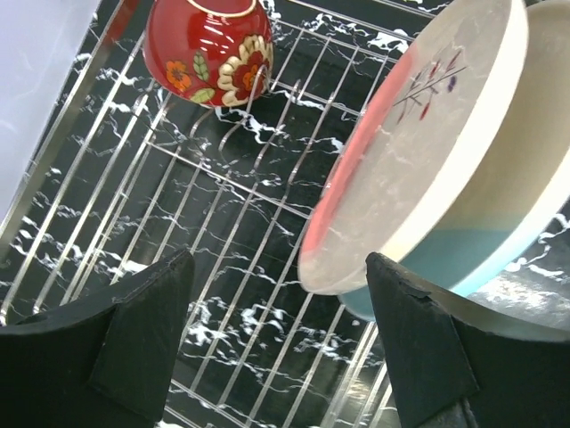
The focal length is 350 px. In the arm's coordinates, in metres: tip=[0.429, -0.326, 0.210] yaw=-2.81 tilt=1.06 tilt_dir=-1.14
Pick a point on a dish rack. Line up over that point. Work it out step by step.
Dish rack: pixel (149, 143)
Spot straight below the gripper: (307, 271)
Offset right in the picture ~ -0.188 m
Offset up in the picture ~ 0.143 m
Picture right, in the arm's axes = (cos(yaw), sin(yaw)) = (cos(-2.81), sin(-2.81)) = (-0.946, -0.326)
Picture up, in the arm's axes = (-sin(yaw), cos(yaw)) = (0.326, -0.946)
Move = offset right * picture right + offset up * picture up = -0.188 * (-0.946, -0.326) + 0.143 * (0.326, -0.946) = (0.224, -0.074) m
Target = tip + move = (0.429, -0.326) + (0.224, -0.074) = (0.653, -0.400) m
Distance to move = sqrt(0.224**2 + (-0.074)**2) = 0.236 m
Lined up to begin with (within 0.02 m)? 0.236 >= 0.02, so no
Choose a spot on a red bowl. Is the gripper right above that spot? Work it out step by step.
Red bowl: pixel (207, 49)
Spot straight below the gripper: (307, 271)
Offset right in the picture ~ -0.074 m
Offset up in the picture ~ 0.164 m
Picture right, in the arm's axes = (cos(yaw), sin(yaw)) = (cos(-2.81), sin(-2.81)) = (-0.946, -0.326)
Picture up, in the arm's axes = (-sin(yaw), cos(yaw)) = (0.326, -0.946)
Move = offset right * picture right + offset up * picture up = -0.074 * (-0.946, -0.326) + 0.164 * (0.326, -0.946) = (0.123, -0.131) m
Target = tip + move = (0.429, -0.326) + (0.123, -0.131) = (0.552, -0.457) m
Distance to move = sqrt(0.123**2 + (-0.131)**2) = 0.180 m
Lined up (within 0.02 m)? 0.180 >= 0.02, so no
